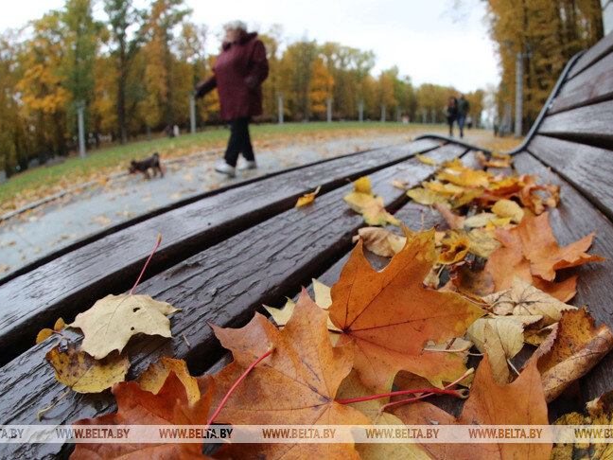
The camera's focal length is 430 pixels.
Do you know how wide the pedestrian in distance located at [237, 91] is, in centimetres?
66.1 centimetres

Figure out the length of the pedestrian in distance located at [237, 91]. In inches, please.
62.8 inches

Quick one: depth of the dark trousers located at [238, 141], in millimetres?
4745 millimetres

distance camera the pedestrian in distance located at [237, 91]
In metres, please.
4.409 metres

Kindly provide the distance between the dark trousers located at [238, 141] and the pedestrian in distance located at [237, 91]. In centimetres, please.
56.3 centimetres

